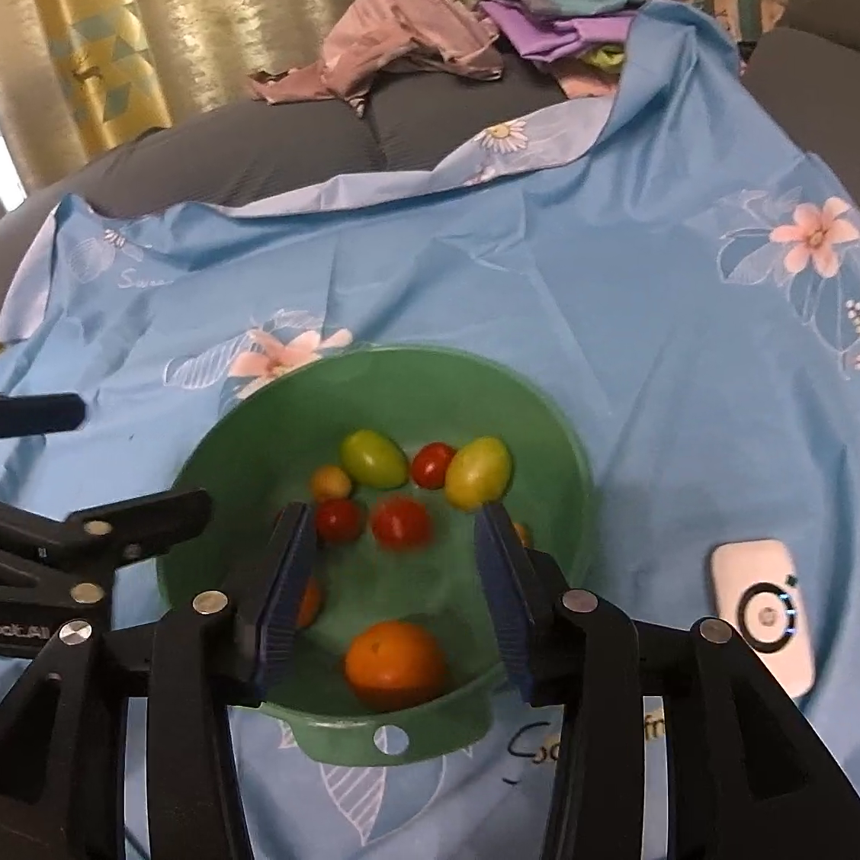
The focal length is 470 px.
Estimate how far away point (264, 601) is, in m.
0.077
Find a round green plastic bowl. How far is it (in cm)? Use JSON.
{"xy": [258, 459], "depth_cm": 27.4}
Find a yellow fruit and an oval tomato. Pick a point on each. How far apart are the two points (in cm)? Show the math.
Yellow fruit: at (479, 473), depth: about 25.1 cm
Oval tomato: at (399, 521), depth: about 24.9 cm
Offset across the image: about 5.1 cm
Depth offset = 25.1 - 24.9 = 0.2 cm
Straight-line distance = sqrt(offset across the image^2 + depth offset^2) = sqrt(5.1^2 + 0.2^2) = 5.1 cm
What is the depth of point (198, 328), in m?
0.475
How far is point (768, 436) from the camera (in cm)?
26.2
